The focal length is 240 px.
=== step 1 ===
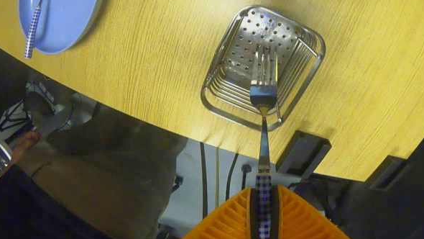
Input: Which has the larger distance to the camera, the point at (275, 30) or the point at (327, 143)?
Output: point at (327, 143)
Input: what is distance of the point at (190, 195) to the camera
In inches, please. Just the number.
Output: 58.9
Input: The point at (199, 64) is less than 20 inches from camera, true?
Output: Yep
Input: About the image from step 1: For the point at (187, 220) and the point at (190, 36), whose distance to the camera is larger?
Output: point at (187, 220)
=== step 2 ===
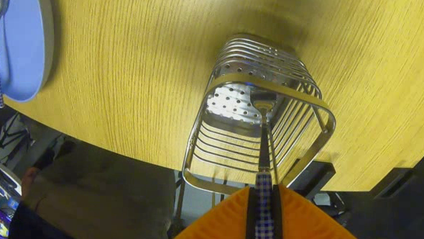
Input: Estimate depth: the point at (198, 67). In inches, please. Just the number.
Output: 8.9
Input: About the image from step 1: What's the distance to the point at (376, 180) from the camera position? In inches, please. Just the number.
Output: 12.8
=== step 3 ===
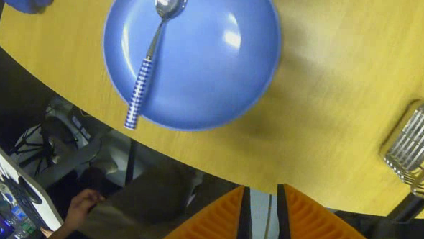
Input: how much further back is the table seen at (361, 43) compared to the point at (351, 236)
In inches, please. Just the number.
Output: 5.1
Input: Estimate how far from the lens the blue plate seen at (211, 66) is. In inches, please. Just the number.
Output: 9.8
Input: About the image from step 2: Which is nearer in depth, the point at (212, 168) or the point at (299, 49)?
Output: point at (299, 49)
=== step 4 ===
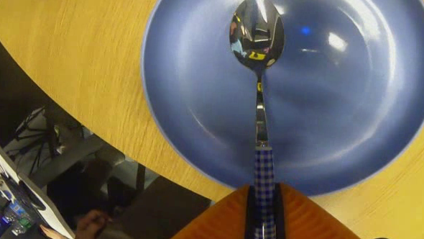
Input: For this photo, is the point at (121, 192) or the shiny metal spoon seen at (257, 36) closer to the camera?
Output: shiny metal spoon seen at (257, 36)
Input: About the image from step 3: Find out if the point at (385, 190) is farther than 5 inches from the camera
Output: Yep
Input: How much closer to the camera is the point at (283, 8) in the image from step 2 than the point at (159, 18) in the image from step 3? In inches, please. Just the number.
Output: 2.6
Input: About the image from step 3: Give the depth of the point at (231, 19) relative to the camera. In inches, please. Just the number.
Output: 8.9
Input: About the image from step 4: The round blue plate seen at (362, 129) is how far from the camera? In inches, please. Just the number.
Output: 5.9
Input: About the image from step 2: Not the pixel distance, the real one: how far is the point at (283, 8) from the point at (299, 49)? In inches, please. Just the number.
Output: 1.9
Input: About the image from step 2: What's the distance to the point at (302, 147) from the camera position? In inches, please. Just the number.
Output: 10.9
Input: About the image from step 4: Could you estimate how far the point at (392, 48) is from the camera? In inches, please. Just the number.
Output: 4.6
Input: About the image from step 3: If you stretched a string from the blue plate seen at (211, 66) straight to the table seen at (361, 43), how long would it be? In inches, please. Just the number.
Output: 6.8
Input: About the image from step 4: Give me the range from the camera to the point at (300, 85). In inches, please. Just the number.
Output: 6.0
